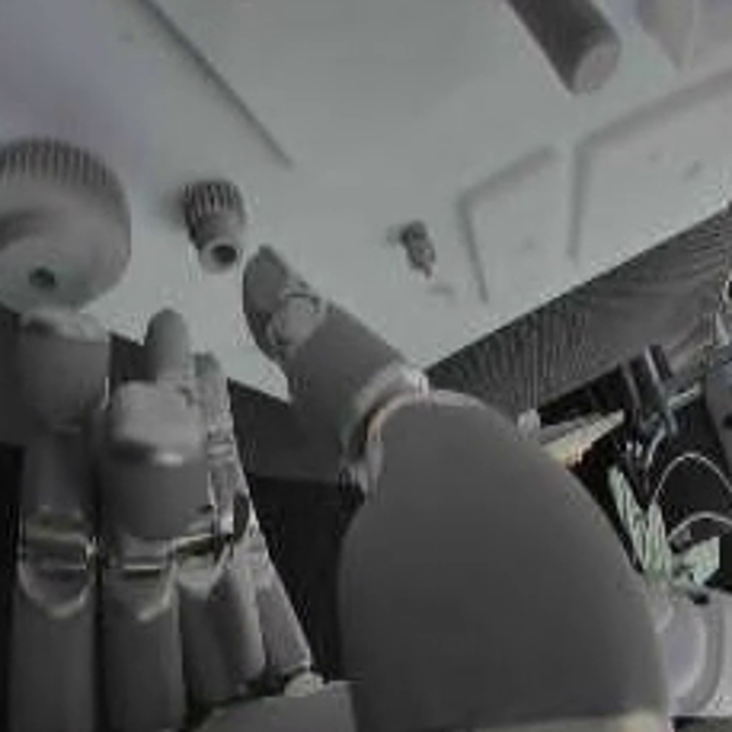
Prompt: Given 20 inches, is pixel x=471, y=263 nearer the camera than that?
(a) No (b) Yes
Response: b

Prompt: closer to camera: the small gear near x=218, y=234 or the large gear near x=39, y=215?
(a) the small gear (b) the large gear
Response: b

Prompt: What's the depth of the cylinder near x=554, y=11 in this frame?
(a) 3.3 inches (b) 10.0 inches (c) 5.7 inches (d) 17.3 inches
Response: a

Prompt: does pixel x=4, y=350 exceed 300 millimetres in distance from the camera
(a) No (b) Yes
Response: a

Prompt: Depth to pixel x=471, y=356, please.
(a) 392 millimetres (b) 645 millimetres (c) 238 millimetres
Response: a

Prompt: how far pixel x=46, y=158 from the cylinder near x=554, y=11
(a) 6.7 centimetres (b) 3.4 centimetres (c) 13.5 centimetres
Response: c

